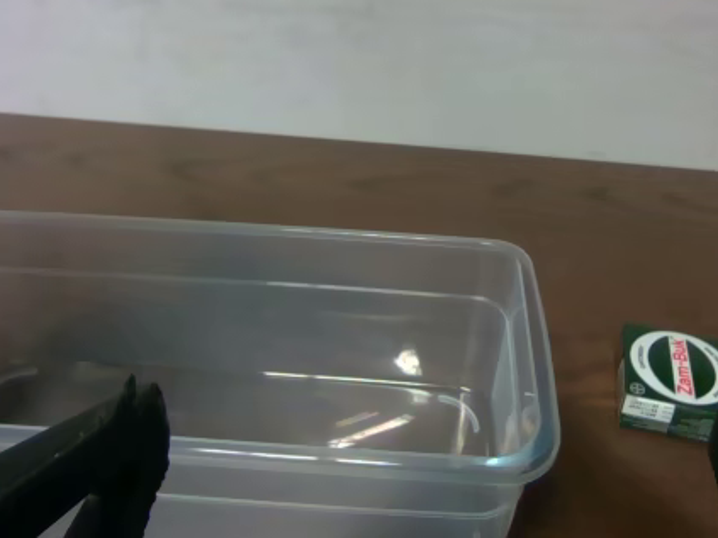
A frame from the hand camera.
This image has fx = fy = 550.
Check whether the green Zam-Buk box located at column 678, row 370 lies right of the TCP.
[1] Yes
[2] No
[1]

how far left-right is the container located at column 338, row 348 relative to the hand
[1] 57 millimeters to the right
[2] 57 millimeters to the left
[2]

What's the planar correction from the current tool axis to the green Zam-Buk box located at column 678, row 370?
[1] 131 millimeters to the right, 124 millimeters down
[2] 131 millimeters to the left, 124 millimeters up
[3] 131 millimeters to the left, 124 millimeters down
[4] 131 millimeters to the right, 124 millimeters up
[1]

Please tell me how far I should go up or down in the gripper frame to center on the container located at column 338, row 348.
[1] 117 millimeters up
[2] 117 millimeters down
[2]

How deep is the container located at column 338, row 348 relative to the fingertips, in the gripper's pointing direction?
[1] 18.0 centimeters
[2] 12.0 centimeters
[1]

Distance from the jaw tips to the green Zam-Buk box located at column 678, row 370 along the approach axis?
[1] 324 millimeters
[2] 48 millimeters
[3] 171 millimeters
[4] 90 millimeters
[3]

